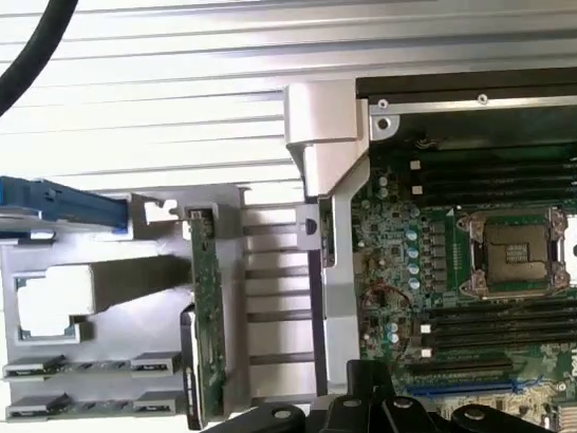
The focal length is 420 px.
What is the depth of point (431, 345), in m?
0.36
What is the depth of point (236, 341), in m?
0.38
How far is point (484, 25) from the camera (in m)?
0.37
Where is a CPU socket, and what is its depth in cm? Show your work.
Location: (515, 243)
Endpoints: (511, 209), (515, 297)
Size in the image = √((515 - 511)² + (297 - 209)²) = 88 px
Actual size ≈ 7.7 cm
Depth = focal length × actual size / size in the image = 420 × 7.7 / 88 = 36.8 cm
